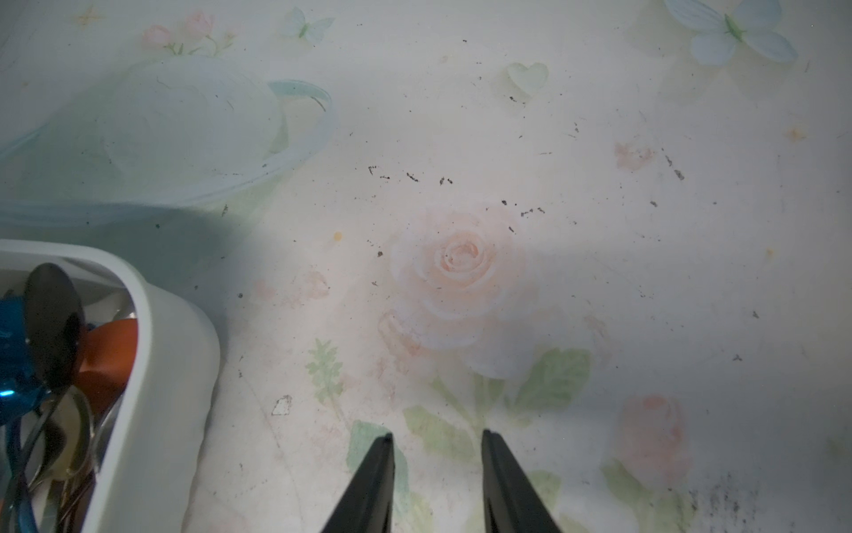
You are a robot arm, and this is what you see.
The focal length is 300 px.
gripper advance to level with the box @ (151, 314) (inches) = 1.8
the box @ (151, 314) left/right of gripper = left
